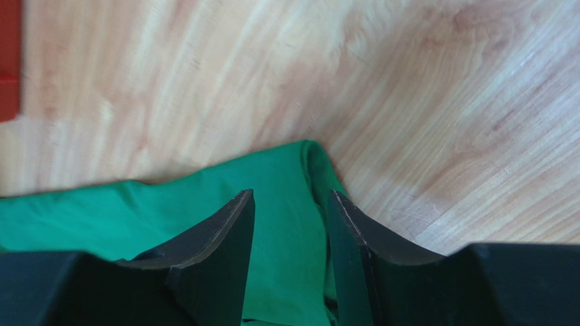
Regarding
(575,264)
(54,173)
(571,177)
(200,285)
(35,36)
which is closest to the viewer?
(575,264)

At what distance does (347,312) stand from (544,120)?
11.5cm

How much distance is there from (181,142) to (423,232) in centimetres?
17.5

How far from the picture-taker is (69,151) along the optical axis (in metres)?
0.302

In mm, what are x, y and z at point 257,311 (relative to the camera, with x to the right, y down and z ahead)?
(-24, 110, 225)

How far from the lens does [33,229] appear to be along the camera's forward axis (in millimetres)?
357

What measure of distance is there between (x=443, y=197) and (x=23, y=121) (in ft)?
1.336

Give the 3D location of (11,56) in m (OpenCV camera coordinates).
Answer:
(-0.255, -0.098, 0.277)

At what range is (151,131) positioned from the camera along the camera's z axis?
23.9 centimetres

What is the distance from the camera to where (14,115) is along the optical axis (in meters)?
0.313

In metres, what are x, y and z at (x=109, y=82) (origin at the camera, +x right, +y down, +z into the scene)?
(-0.146, -0.065, 0.244)

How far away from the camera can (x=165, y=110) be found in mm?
226

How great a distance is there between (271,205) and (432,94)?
0.380ft

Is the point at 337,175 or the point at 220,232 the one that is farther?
the point at 337,175

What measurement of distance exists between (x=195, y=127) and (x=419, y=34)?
0.501 feet

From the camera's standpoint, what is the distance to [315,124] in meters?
0.176

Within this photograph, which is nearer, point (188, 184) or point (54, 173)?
point (188, 184)

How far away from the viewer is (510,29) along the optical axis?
0.124 metres

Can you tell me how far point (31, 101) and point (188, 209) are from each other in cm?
21.5

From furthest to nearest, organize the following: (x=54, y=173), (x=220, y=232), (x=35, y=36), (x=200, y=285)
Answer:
(x=54, y=173) > (x=35, y=36) > (x=220, y=232) > (x=200, y=285)

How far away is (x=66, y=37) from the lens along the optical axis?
25.2 cm

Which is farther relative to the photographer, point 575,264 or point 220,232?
point 220,232

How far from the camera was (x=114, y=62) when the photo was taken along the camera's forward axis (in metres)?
0.235
